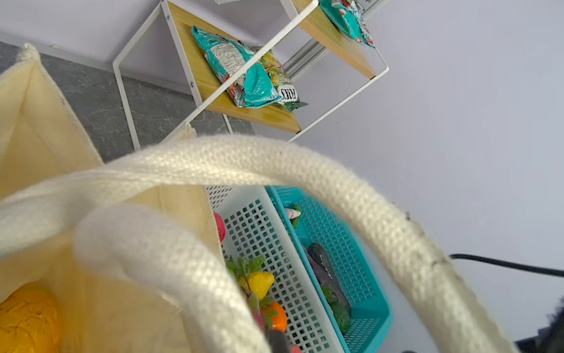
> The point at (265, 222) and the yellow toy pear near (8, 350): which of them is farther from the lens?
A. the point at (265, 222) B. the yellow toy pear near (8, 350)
A.
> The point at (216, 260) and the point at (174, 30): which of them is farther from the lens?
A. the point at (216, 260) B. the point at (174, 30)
B.
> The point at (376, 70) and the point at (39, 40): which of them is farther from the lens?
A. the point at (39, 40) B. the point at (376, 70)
B.
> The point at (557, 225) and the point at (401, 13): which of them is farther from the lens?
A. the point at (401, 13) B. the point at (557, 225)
A.
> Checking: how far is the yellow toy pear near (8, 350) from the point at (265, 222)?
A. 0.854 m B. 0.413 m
B.
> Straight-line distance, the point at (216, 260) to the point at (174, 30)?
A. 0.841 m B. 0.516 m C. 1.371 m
B.
